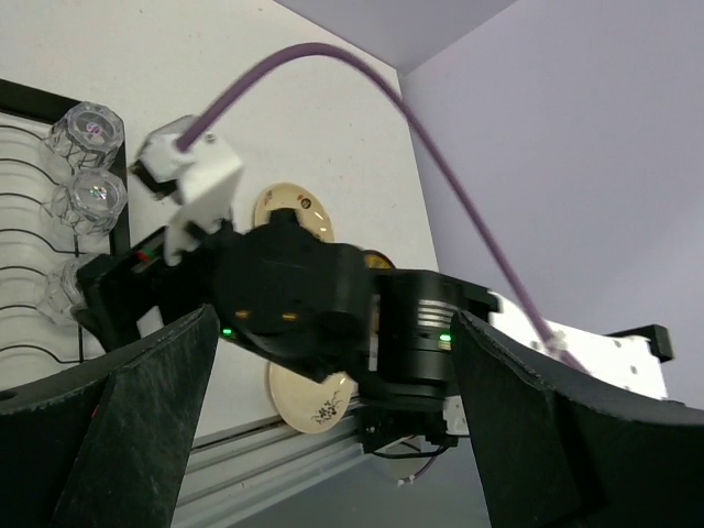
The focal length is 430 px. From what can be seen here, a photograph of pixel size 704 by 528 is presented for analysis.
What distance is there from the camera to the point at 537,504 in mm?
81

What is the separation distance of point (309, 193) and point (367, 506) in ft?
1.609

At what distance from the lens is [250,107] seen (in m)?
0.668

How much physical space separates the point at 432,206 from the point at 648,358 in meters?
0.716

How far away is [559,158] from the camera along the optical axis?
82.9 cm

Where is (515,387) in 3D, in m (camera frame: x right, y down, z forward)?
(0.036, 0.026, 0.092)

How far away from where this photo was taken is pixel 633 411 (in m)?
0.064

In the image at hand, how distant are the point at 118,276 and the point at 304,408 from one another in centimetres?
40.7

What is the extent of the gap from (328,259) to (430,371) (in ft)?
0.307

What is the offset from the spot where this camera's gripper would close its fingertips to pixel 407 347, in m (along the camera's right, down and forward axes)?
(0.039, 0.028, 0.098)

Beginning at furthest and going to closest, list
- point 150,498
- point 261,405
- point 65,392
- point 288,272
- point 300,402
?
point 300,402, point 261,405, point 288,272, point 150,498, point 65,392

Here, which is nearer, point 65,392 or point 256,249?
point 65,392

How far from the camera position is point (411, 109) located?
105.4 centimetres

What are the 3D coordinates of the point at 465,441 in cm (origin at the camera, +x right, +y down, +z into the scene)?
(23.2, 35.2, 86.3)

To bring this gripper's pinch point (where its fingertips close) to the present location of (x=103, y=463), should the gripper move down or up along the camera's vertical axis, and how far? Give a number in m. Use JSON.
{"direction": "down", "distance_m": 0.020}

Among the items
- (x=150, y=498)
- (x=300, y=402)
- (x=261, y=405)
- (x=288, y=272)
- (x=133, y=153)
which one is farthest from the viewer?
(x=300, y=402)

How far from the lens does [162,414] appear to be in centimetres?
10.7

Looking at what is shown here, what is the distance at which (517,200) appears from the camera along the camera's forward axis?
0.883 m

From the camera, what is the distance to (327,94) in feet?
2.673

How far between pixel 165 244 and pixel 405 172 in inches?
29.86

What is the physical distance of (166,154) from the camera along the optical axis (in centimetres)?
22.7

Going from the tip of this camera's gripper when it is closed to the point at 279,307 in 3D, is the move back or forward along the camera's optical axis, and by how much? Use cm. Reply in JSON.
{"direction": "forward", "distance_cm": 4.1}

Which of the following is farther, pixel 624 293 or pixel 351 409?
pixel 624 293

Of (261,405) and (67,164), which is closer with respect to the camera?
(67,164)

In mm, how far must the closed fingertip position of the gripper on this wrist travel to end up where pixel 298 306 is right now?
44

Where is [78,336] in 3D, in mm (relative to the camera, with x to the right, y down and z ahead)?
(-267, 68, 419)

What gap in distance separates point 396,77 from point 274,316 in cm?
98.2
